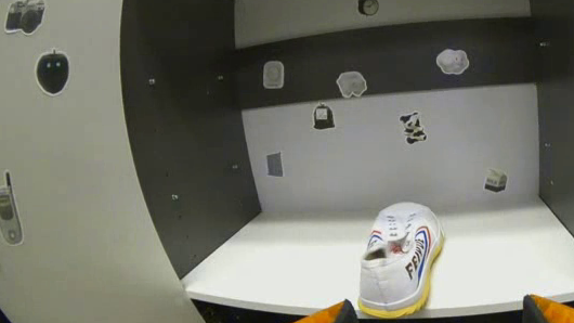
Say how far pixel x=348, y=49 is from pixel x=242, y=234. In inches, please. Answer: 14.0
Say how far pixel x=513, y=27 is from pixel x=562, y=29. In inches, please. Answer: 5.5
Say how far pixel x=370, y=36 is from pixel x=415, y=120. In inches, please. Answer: 6.3
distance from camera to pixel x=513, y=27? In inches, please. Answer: 14.8
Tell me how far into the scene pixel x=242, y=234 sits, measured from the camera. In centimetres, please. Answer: 53.2
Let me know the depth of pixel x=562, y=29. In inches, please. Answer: 9.9
